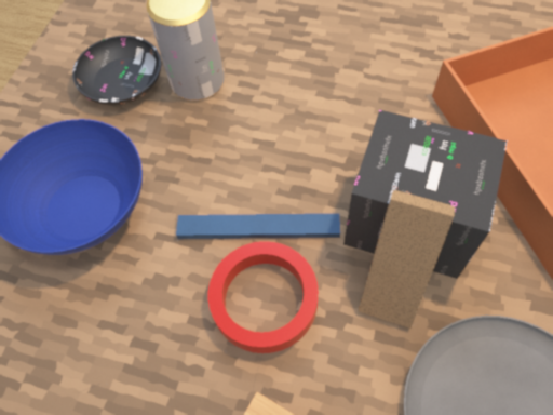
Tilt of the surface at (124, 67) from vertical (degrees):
90
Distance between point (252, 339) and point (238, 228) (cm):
12
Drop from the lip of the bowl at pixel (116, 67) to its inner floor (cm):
2
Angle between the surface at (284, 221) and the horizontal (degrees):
0
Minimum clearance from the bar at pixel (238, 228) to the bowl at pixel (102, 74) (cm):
16
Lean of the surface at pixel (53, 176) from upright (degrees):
48
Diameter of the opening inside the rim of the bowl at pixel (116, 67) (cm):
10
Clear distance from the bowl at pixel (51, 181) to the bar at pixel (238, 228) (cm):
4
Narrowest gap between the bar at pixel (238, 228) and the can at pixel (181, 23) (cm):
16
